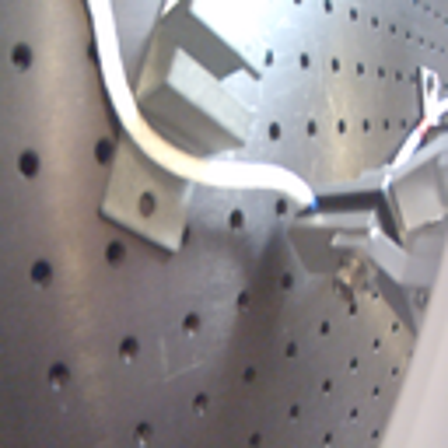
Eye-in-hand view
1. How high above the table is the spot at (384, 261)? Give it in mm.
53 mm
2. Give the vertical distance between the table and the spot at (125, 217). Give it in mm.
0 mm
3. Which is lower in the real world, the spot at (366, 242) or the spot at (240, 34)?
the spot at (240, 34)
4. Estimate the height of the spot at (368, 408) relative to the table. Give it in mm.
0 mm
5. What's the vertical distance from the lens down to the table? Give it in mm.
102 mm
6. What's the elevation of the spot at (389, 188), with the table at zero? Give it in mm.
46 mm
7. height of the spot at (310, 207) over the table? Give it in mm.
19 mm
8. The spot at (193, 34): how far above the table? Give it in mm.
19 mm
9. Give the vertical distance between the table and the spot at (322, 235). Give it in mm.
27 mm
